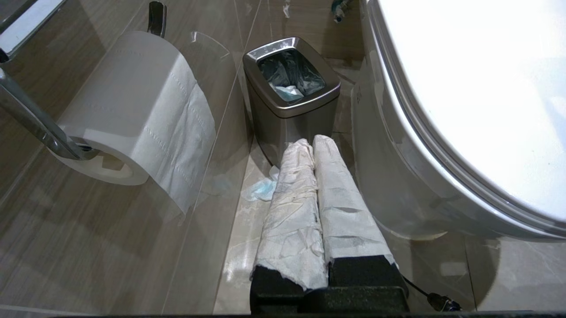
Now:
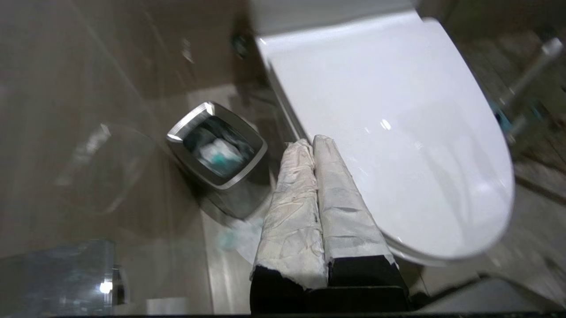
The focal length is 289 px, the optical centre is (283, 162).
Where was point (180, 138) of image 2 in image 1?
[256, 59]
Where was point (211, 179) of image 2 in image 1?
[275, 100]
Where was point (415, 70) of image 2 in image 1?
[549, 23]
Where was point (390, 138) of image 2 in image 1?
[497, 77]
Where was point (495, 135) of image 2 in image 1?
out of view
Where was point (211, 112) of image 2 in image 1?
[293, 44]
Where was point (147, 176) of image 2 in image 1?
[215, 66]
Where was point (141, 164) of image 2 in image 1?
[214, 50]
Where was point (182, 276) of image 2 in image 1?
[211, 186]
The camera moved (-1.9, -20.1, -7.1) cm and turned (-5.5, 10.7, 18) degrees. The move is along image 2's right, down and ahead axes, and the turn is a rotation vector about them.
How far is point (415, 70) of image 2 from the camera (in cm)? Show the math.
Same point in image 1: (549, 23)
Lens distortion: small
Without the rotation = (549, 23) rotated by (5.5, -10.7, -18) degrees = (423, -56)
Disparity in y = -56 - 70 = -126 px
Pixels from centre = -56 - 162 = -218 px
Depth = (focal length × move down - pixels from centre × move ahead) / disparity = (289 × (-20.1) - (-218) × (-7.1)) / (-126) = (-5808.9 - 1547.8) / (-126) = -7356.7 / (-126) = 58.4 cm
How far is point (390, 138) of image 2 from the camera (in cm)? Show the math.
Same point in image 1: (497, 77)
Lens distortion: small
Without the rotation = (497, 77) rotated by (5.5, -10.7, -18) degrees = (393, 6)
Disparity in y = 6 - 138 = -132 px
Pixels from centre = 6 - 162 = -156 px
Depth = (focal length × move down - pixels from centre × move ahead) / disparity = (289 × (-20.1) - (-156) × (-7.1)) / (-132) = (-5808.9 - 1107.6) / (-132) = -6916.5 / (-132) = 52.4 cm
